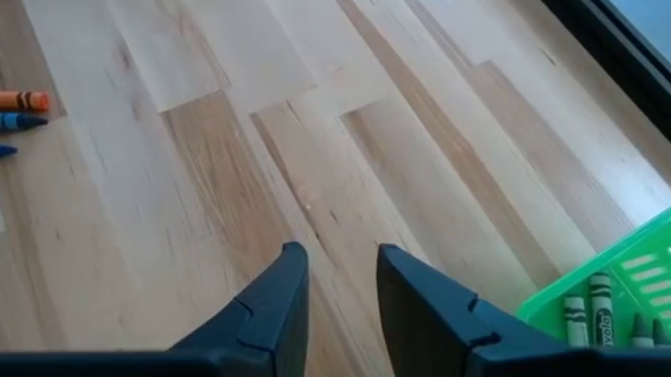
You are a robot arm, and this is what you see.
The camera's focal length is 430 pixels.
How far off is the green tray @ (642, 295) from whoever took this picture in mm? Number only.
229
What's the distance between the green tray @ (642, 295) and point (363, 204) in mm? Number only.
151
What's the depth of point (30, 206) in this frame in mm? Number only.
198
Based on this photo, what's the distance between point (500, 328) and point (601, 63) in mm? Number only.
298
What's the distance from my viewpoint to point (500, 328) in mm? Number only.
66
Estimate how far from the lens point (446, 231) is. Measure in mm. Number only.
232
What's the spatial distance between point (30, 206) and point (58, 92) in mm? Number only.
66
